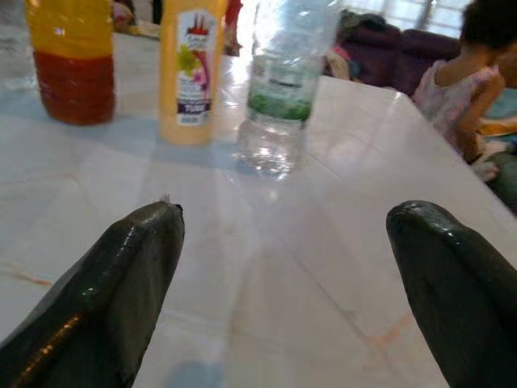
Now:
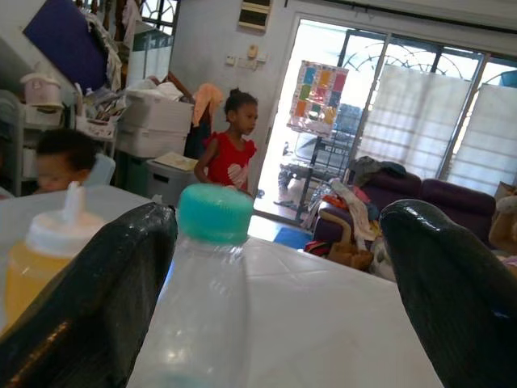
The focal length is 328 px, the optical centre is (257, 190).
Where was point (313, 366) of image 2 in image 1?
[341, 119]
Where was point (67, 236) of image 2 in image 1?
out of view
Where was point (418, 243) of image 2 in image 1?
on the gripper
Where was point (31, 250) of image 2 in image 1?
out of view
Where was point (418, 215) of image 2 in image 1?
on the gripper
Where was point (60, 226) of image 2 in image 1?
out of view
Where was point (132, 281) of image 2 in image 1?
on the gripper
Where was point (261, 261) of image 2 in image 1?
hidden
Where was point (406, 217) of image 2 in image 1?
on the gripper
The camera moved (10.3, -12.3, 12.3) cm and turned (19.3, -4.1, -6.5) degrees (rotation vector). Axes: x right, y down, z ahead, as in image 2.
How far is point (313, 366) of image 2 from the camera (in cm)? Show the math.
Match in image 1: (341, 119)
Lens distortion: small
Without the rotation = (341, 119) rotated by (-19.3, 4.1, 6.5) degrees = (367, 242)
Disparity in y = 242 - 366 = -124 px
Pixels from centre = 242 - 190 = 52 px
Depth = (focal length · move down - pixels from centre · move ahead) / disparity = (328 · (-12.3) - 52 · 12.3) / (-124) = (-4034.4 - 639.6) / (-124) = -4674 / (-124) = 37.7 cm
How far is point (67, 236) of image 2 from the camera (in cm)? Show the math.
Match in image 1: out of view, so can't triangulate
Depth ≈ 16.6 cm
